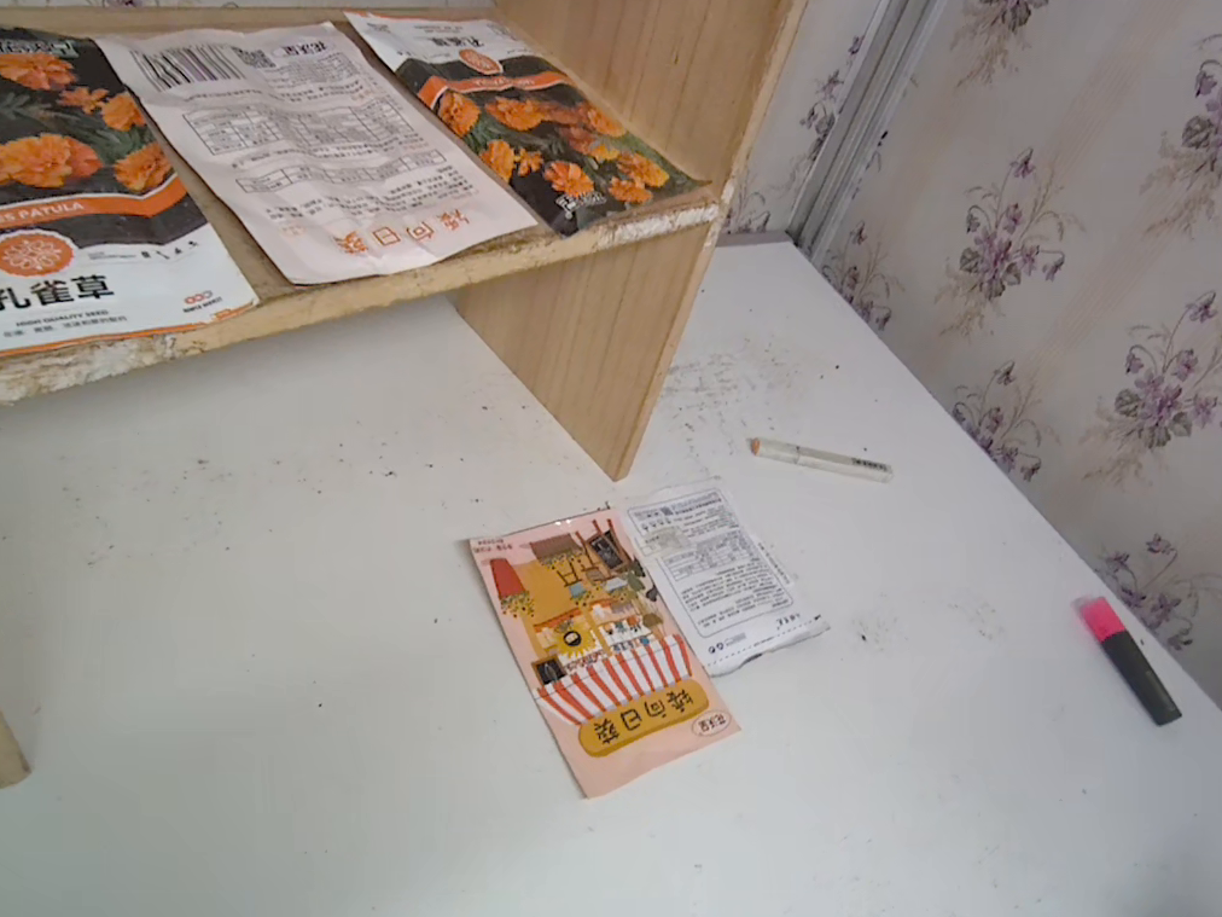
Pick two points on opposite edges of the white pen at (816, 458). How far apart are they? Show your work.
Actual span ≈ 13.4 cm
Opposite edges: (748, 444), (893, 474)
Span in the image = √((893 - 748)² + (474 - 444)²) = 148 px
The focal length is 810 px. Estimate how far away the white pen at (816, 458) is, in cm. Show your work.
Distance = focal length · actual span / span in the image = 810 · 13.4 / 148 = 73.3 cm
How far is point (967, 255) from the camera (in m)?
0.85
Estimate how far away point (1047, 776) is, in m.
0.57
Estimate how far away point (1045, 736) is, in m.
0.59
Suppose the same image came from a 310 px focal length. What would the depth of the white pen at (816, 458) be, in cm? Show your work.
Distance = focal length · actual span / span in the image = 310 · 13.4 / 148 = 28.1 cm
